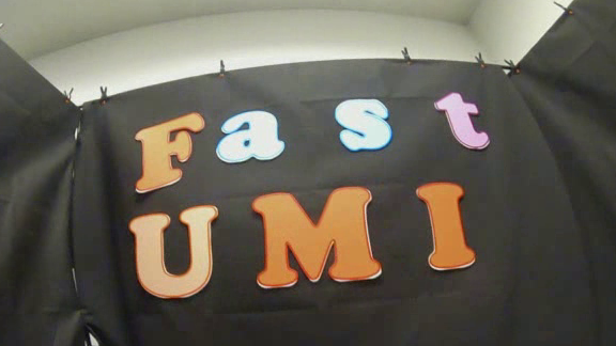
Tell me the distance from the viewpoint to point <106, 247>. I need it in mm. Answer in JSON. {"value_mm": 1136}
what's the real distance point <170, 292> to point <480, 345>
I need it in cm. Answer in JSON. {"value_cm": 105.1}
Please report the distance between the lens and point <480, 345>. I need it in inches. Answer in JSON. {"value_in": 34.7}
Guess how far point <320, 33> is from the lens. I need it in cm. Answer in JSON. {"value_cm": 211.6}
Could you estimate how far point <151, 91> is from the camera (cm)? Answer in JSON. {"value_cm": 145.7}
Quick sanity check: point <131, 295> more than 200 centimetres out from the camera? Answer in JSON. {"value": false}
